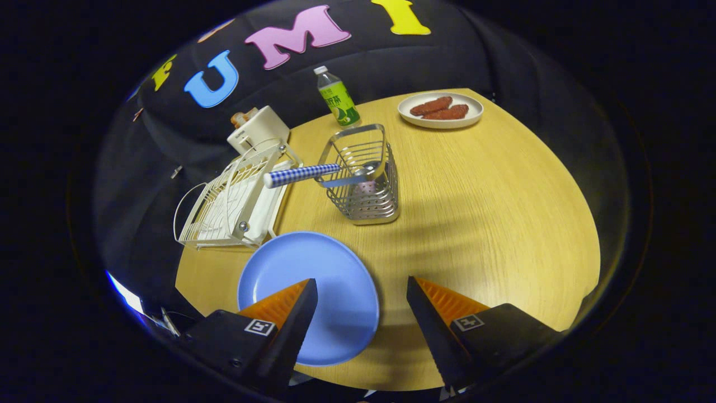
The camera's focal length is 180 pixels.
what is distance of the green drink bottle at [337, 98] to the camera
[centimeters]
Approximately 35.0 cm
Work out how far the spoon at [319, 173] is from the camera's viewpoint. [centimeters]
Approximately 17.0 cm
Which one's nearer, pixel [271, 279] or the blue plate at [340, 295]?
The blue plate at [340, 295]
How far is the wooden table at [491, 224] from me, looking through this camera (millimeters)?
Approximately 172 mm
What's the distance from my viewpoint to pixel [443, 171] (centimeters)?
Approximately 24.5 cm
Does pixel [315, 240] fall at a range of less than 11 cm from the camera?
Nope
